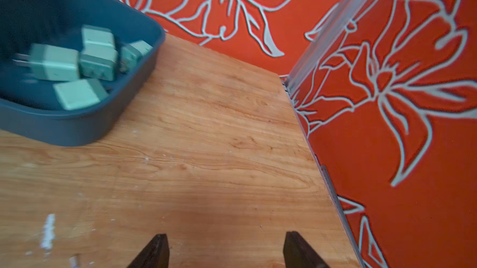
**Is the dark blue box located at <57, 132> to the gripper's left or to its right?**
Left

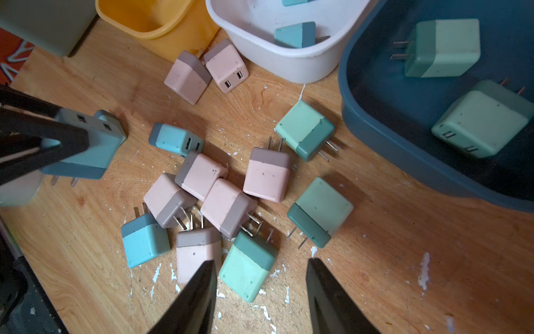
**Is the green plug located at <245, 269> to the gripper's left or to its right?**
Left

